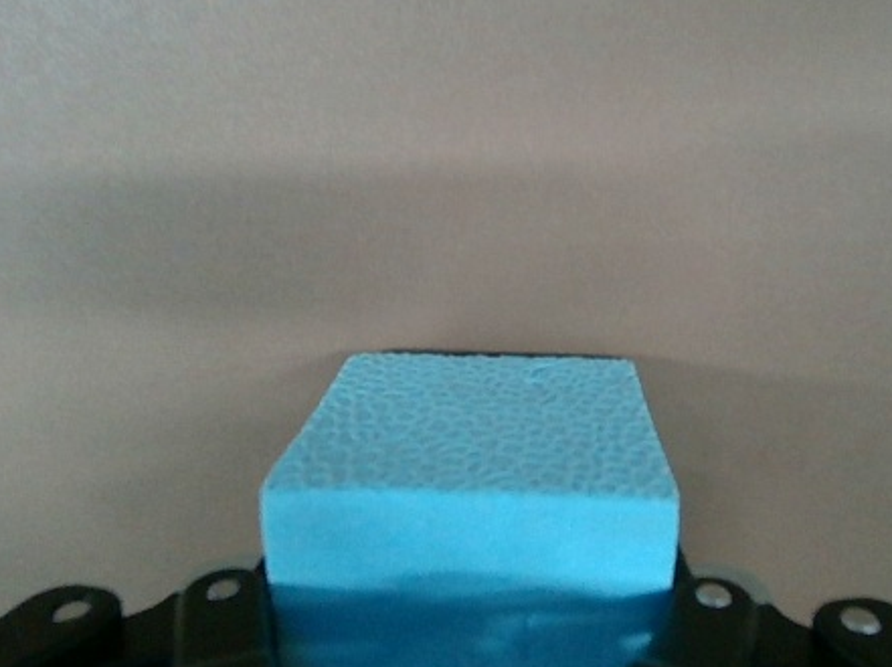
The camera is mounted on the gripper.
How wide do my fingers need to spread to hold the light blue block at <441, 475>?
5.8 cm, roughly.
